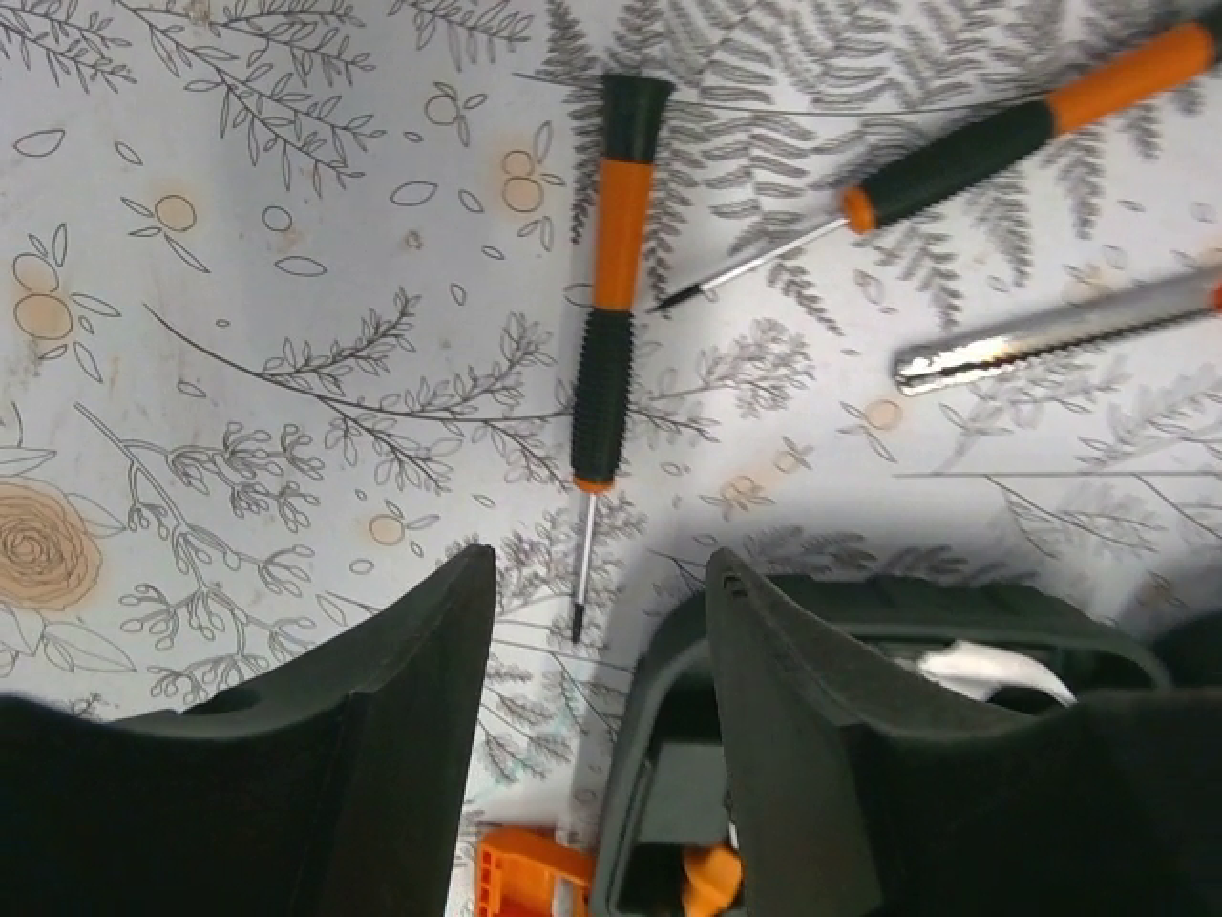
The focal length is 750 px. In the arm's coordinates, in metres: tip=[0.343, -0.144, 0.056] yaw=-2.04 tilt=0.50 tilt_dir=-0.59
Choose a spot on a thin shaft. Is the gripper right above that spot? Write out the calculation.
Thin shaft: pixel (592, 497)
Going straight down, the gripper lands at: (589, 487)
Offset right in the picture ≈ 0.001 m
Offset up in the picture ≈ -0.006 m
Picture right, in the arm's axes = (cos(yaw), sin(yaw)) = (cos(-2.04), sin(-2.04)) = (-0.452, -0.892)
Picture up, in the arm's axes = (-sin(yaw), cos(yaw)) = (0.892, -0.452)
Move = offset right × picture right + offset up × picture up = 0.001 × (-0.452, -0.892) + (-0.006) × (0.892, -0.452) = (-0.006, 0.002) m
New position = tip + move = (0.343, -0.144) + (-0.006, 0.002) = (0.337, -0.142) m
Distance to move = √((-0.006)² + 0.002²) = 0.006 m
Lined up (within 0.02 m)? 0.006 < 0.02, so yes
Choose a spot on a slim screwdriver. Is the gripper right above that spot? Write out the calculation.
Slim screwdriver: pixel (990, 144)
Going straight down, the gripper lands at: (589, 487)
Offset right in the picture ≈ 0.087 m
Offset up in the picture ≈ 0.079 m
Picture right, in the arm's axes = (cos(yaw), sin(yaw)) = (cos(-2.04), sin(-2.04)) = (-0.452, -0.892)
Picture up, in the arm's axes = (-sin(yaw), cos(yaw)) = (0.892, -0.452)
Move = offset right × picture right + offset up × picture up = 0.087 × (-0.452, -0.892) + 0.079 × (0.892, -0.452) = (0.031, -0.113) m
New position = tip + move = (0.343, -0.144) + (0.031, -0.113) = (0.374, -0.257) m
Distance to move = √(0.031² + (-0.113)²) = 0.117 m
Lined up (within 0.02 m)? 0.117 ≥ 0.02, so no
